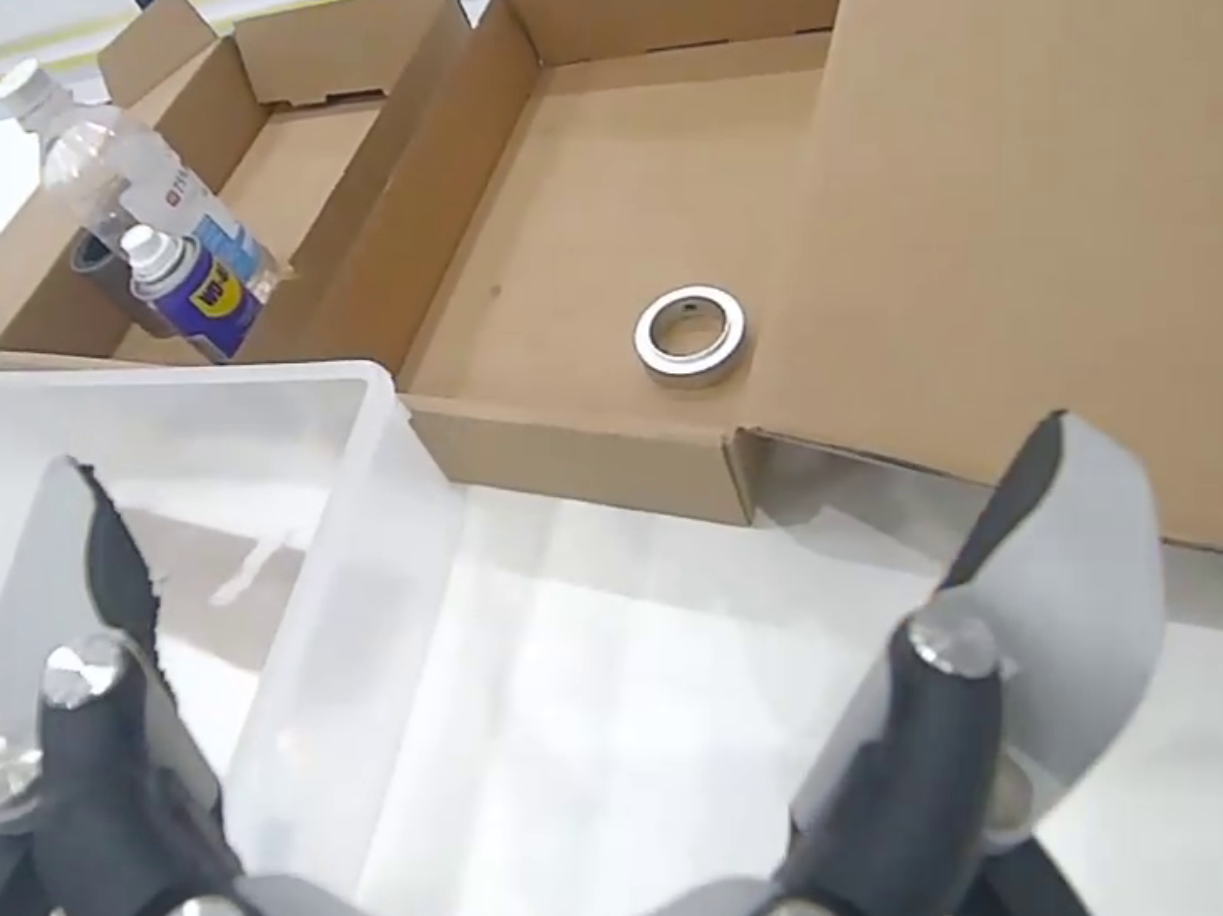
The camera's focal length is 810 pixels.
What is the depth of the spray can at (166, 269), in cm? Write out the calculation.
Physical span ~ 7.6 cm
Edges: (124, 235), (245, 332)
Span in the image = sqrt((245 - 124)**2 + (332 - 235)**2) = 155 px
Distance from the camera = focal length * physical span / span in the image = 810 * 7.6 / 155 = 39.7 cm
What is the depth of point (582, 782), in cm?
29.2
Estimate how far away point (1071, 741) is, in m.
0.08
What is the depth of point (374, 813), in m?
0.31
